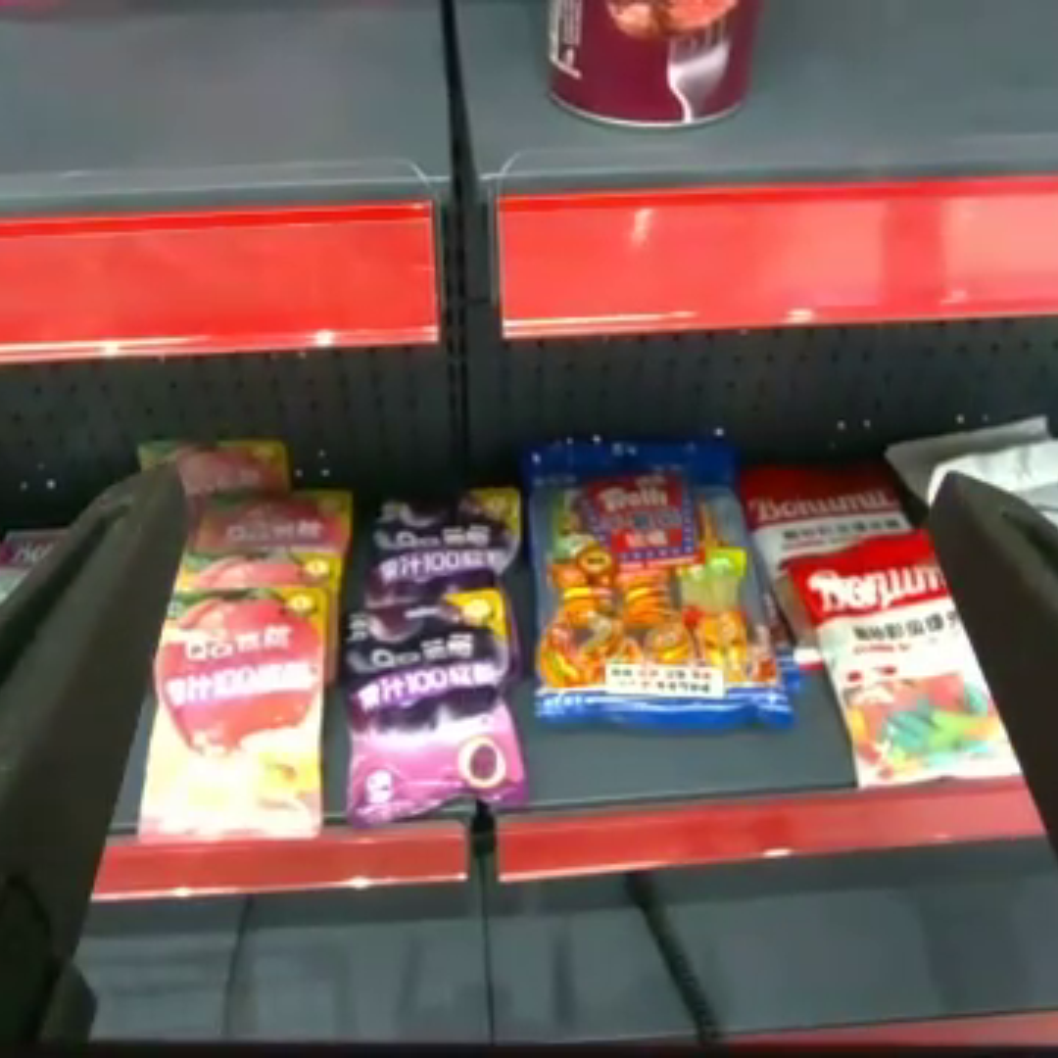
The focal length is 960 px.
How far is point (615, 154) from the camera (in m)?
0.277
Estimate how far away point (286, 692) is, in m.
0.607
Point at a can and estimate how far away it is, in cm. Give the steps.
Pixel: (653, 57)
Opposite edges: (551, 63), (750, 63)
Size in the image = 750 − 551 = 199 px
Physical size ≈ 6.1 cm
Depth = focal length × physical size / size in the image = 960 × 6.1 / 199 = 29.4 cm
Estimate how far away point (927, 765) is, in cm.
59.6
